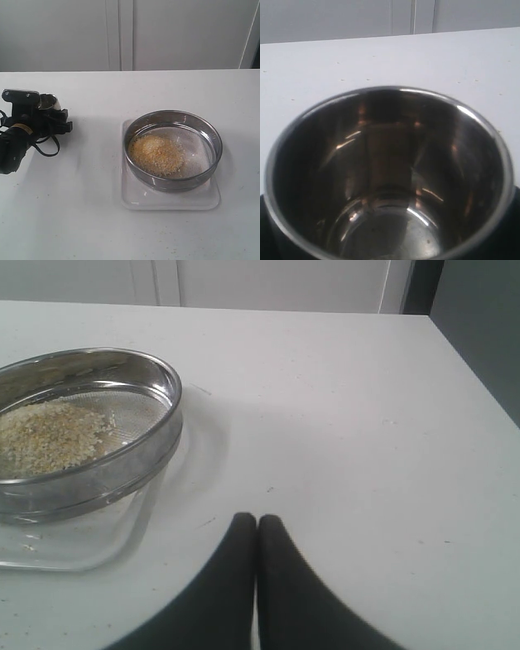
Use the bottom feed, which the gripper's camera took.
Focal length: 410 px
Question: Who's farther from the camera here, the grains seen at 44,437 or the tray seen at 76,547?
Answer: the grains

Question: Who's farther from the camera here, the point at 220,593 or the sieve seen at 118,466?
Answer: the sieve seen at 118,466

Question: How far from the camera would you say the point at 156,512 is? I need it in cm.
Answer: 34.2 cm

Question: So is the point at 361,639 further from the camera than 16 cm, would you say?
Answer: no

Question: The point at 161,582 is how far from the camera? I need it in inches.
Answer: 11.5 in

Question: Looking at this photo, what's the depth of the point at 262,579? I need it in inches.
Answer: 3.7 in

